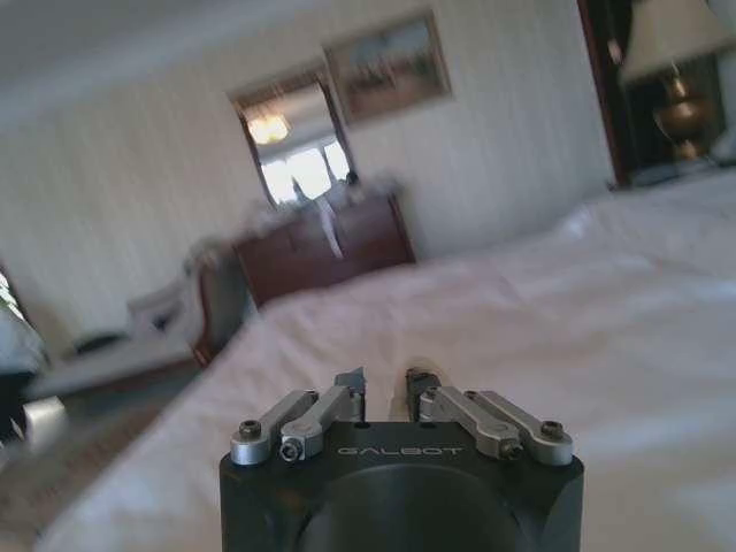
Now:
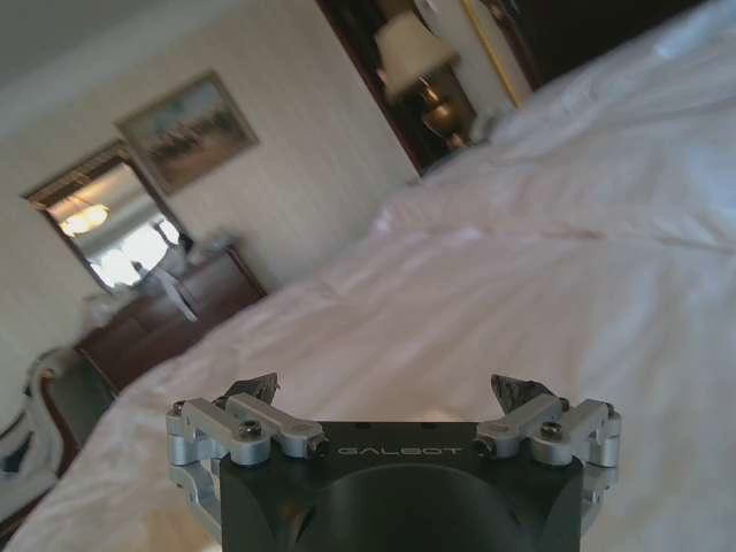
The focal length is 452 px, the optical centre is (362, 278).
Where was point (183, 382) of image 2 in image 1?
[330, 325]
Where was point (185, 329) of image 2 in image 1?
[328, 259]
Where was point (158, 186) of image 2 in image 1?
[342, 115]
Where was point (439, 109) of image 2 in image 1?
[682, 107]
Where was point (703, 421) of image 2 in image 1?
out of view
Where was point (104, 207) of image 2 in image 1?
[287, 121]
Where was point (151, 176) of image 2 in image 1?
[338, 103]
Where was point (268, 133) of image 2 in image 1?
[464, 88]
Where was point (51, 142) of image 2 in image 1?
[263, 50]
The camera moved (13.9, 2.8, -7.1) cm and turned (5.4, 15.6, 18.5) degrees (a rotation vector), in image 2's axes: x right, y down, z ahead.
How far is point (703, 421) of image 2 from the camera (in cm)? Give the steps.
In image 1: out of view, so can't triangulate
Depth by eye ≈ 25.6 cm
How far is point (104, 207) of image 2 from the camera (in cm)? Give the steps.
In image 1: (287, 121)
Lens distortion: small
With the camera's turn undone = (287, 121) rotated by (-5.4, -15.6, -18.5) degrees = (112, 208)
Parallax in x = 112 − 104 = 8 px, too small to triangulate
Depth by eye ≈ 317.5 cm
